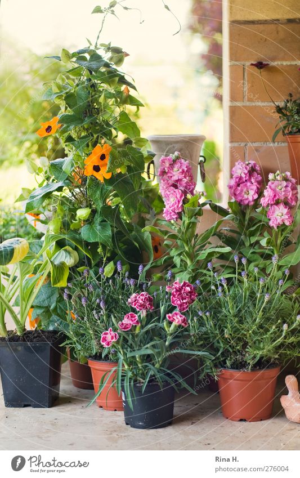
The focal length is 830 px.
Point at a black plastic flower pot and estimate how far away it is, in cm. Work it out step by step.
Location: (150, 406)
Edges: (124, 415), (173, 398)
Size in the image = √((173 − 124)² + (415 − 398)²) = 52 px
Real size ≈ 10.5 cm
Depth = focal length × real size / size in the image = 830 × 10.5 / 52 = 167.6 cm
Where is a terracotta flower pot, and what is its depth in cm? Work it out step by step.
Location: (247, 393)
Edges: (220, 401), (275, 386)
Size in the image = √((275 − 220)² + (401 − 386)²) = 57 px
Real size ≈ 11.5 cm
Depth = focal length × real size / size in the image = 830 × 11.5 / 57 = 167.5 cm
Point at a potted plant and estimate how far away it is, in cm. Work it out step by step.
Location: (150, 353)
Edges: (137, 427), (161, 286)
Size in the image = √((161 − 137)² + (427 − 286)²) = 143 px
Real size ≈ 28.4 cm
Depth = focal length × real size / size in the image = 830 × 28.4 / 143 = 164.8 cm
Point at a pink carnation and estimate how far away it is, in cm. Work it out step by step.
Location: (182, 295)
Edges: (176, 280), (187, 308)
Size in the image = √((187 − 176)² + (308 − 280)²) = 30 px
Real size ≈ 6.0 cm
Depth = focal length × real size / size in the image = 830 × 6.0 / 30 = 166.0 cm
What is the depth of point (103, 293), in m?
1.79
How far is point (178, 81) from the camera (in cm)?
193.6
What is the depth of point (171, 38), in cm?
186.9
